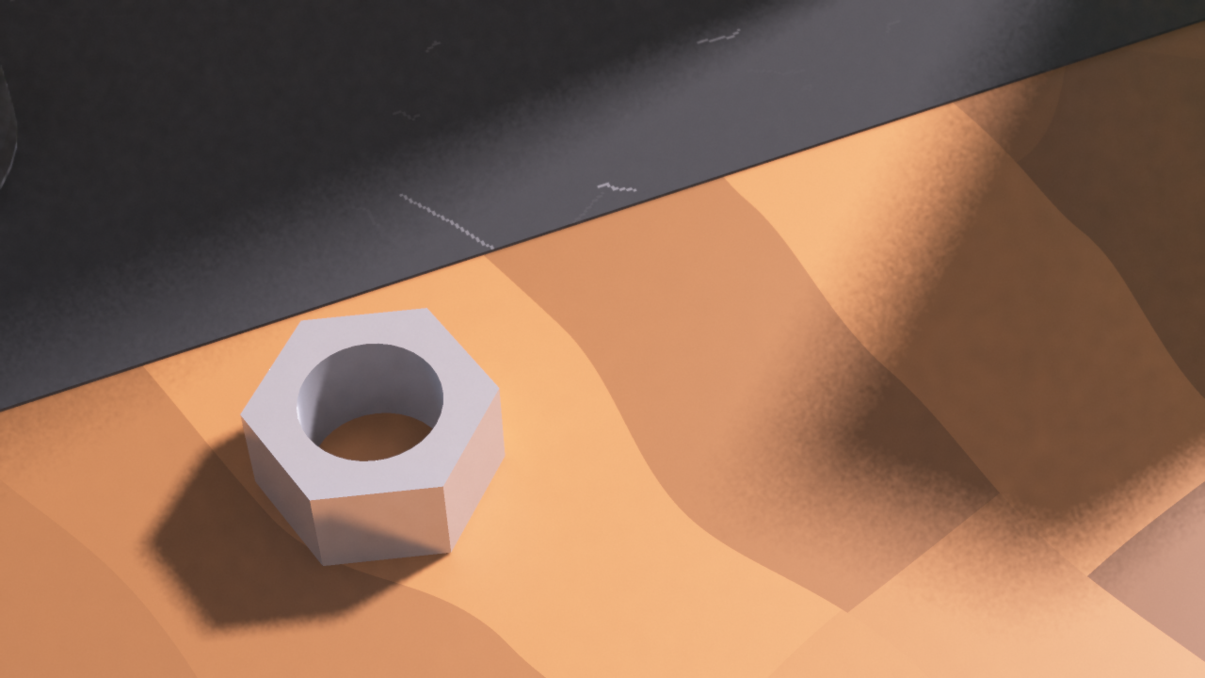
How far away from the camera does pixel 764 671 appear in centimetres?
33.7

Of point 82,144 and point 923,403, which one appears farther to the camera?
point 82,144

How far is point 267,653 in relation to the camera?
34.0 cm

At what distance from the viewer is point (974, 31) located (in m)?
0.412

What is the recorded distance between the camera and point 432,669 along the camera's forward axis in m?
0.338

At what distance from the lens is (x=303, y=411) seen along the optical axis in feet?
1.152

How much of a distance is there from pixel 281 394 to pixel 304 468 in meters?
0.014

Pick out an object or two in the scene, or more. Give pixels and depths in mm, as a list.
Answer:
- nut (357, 384): 359 mm

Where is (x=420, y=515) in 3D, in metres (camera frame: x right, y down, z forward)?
(-0.026, 0.025, 0.341)

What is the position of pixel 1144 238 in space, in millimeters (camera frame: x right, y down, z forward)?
(86, -16, 384)

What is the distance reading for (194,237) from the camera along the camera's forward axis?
387 millimetres

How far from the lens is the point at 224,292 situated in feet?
1.246

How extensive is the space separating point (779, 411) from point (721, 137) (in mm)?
56

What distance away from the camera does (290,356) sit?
35.1 centimetres

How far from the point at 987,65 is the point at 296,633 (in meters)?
0.153

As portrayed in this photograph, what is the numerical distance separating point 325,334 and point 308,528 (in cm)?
2.9

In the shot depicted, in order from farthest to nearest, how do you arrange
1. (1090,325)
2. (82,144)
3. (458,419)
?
(82,144), (1090,325), (458,419)
